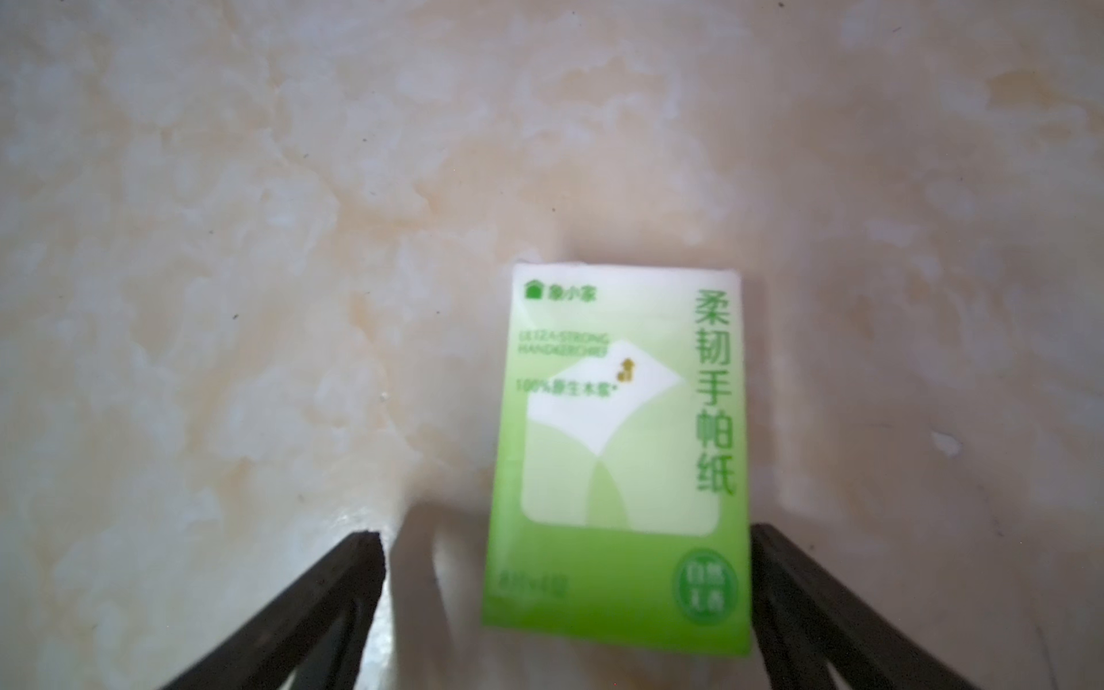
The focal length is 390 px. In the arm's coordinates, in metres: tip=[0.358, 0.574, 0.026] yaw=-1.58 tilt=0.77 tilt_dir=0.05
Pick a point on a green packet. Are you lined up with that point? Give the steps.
Green packet: pixel (618, 559)
Where the gripper would land if lowered vertically: (555, 562)
Error right in the picture ≈ 0.013 m
Error up in the picture ≈ 0.005 m
Picture right, in the arm's axes = (cos(yaw), sin(yaw)) = (cos(-1.58), sin(-1.58)) = (-0.009, -1.000)
Picture up, in the arm's axes = (-sin(yaw), cos(yaw)) = (1.000, -0.009)
Move = error right × picture right + error up × picture up = 0.013 × (-0.009, -1.000) + 0.005 × (1.000, -0.009) = (0.005, -0.013) m
New position = tip + move = (0.358, 0.574) + (0.005, -0.013) = (0.363, 0.561) m
Distance to move = √(0.005² + (-0.013)²) = 0.014 m
Lined up (within 0.02 m)? 0.014 < 0.02, so yes
